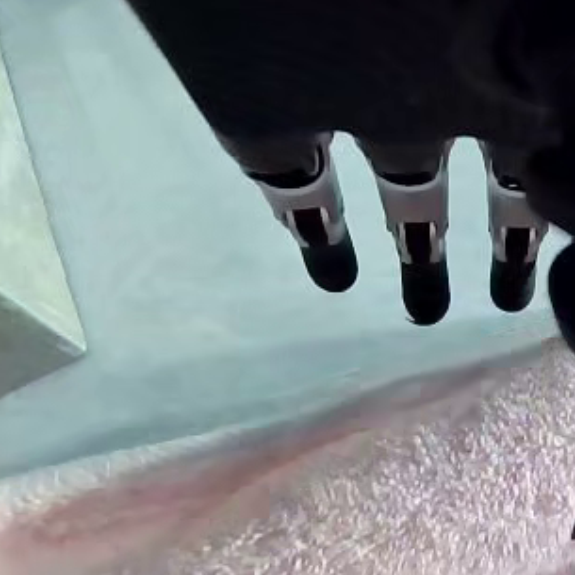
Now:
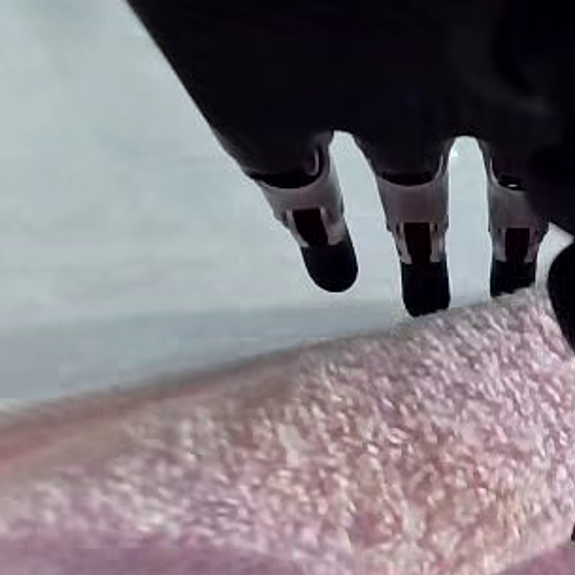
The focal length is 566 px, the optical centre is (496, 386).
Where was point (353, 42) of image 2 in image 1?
on the gripper
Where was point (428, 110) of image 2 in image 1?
on the gripper
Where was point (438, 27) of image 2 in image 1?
on the gripper
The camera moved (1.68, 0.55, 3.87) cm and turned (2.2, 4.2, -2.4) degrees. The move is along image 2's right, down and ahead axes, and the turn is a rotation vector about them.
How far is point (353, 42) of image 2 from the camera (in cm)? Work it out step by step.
In image 1: it moves with the camera, so can't triangulate
Depth by eye ≈ 6.9 cm
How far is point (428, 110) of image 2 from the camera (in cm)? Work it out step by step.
In image 1: it moves with the camera, so can't triangulate
Depth by eye ≈ 7.8 cm
